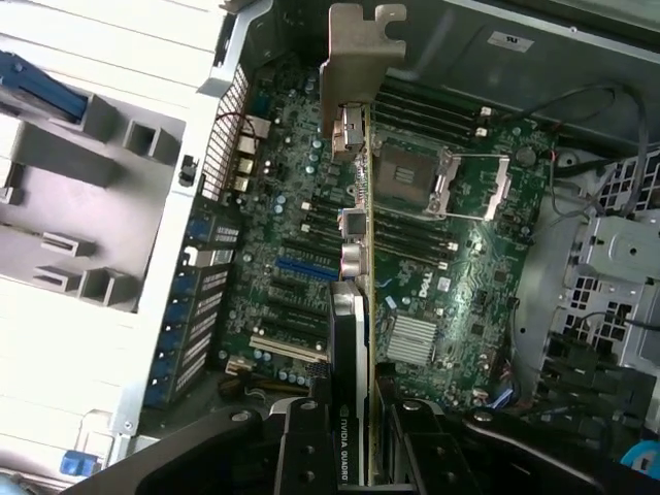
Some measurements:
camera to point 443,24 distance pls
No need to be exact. About 30 cm.
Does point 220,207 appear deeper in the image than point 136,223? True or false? False
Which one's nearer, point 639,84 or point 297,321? Looks like point 639,84.
